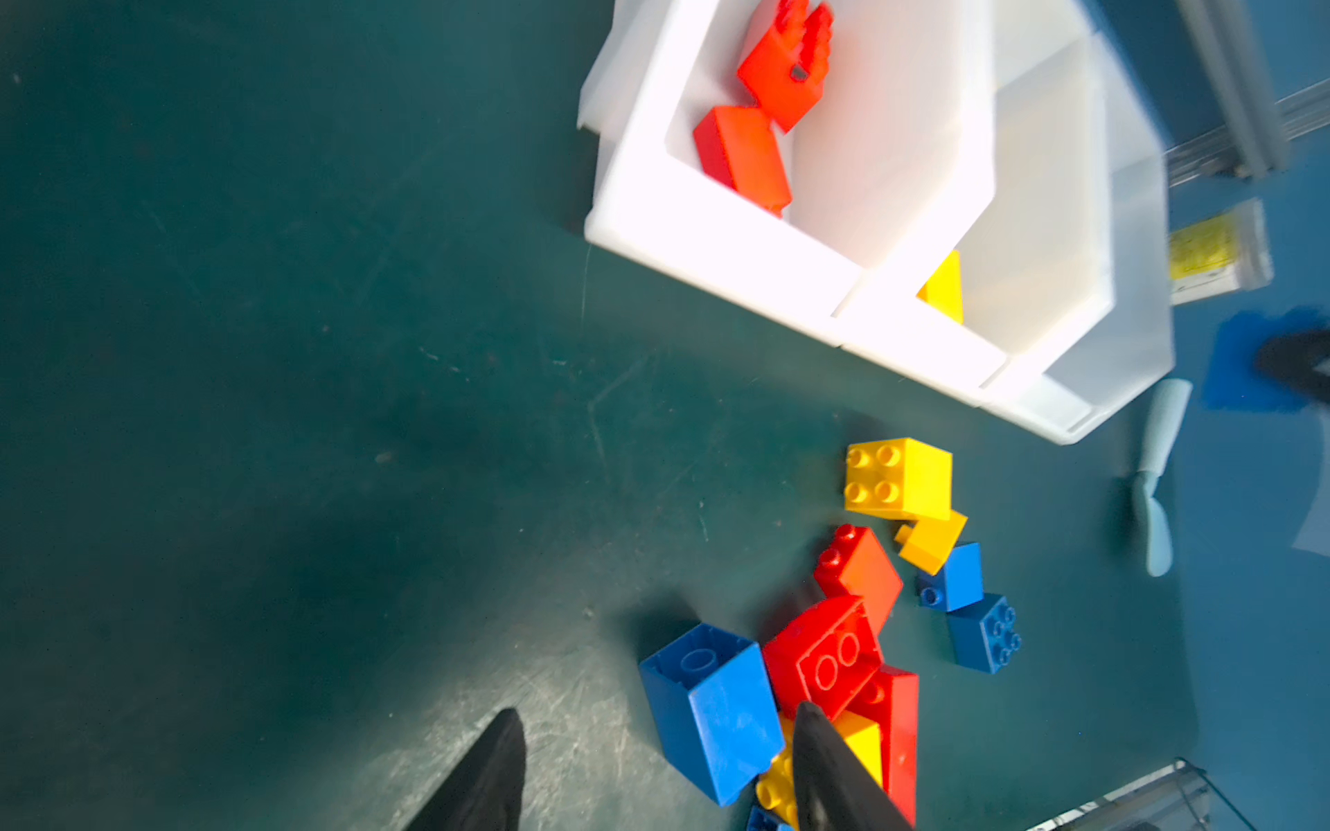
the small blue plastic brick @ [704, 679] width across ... 41 mm
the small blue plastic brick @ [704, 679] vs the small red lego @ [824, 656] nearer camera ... the small blue plastic brick
